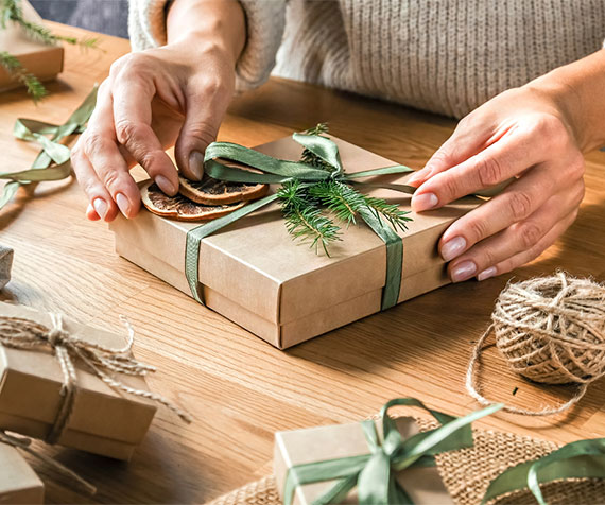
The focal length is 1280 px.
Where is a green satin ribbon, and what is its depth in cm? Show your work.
Pixel: (306, 177)
Edges: (206, 173), (412, 192)
Apparent span = √((412 - 206)² + (192 - 173)²) = 207 px
Real span ≈ 12.9 cm
Distance = focal length · real span / apparent span = 1280 · 12.9 / 207 = 79.8 cm
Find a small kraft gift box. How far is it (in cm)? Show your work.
Pixel: (292, 267)
Edges: (120, 255), (435, 255)
Apparent span = 435 - 120 = 315 px
Real span ≈ 18.3 cm
Distance = focal length · real span / apparent span = 1280 · 18.3 / 315 = 74.4 cm
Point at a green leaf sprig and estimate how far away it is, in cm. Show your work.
Pixel: (331, 201)
Edges: (278, 190), (405, 224)
Apparent span = √((405 - 278)² + (224 - 190)²) = 131 px
Real span ≈ 7.9 cm
Distance = focal length · real span / apparent span = 1280 · 7.9 / 131 = 77.2 cm
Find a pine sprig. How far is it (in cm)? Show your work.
Pixel: (306, 216)
Edges: (282, 186), (329, 255)
Apparent span = √((329 - 282)² + (255 - 186)²) = 83 px
Real span ≈ 4.9 cm
Distance = focal length · real span / apparent span = 1280 · 4.9 / 83 = 75.6 cm
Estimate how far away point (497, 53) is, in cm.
104.3
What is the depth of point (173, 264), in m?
0.773
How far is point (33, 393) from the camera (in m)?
0.602
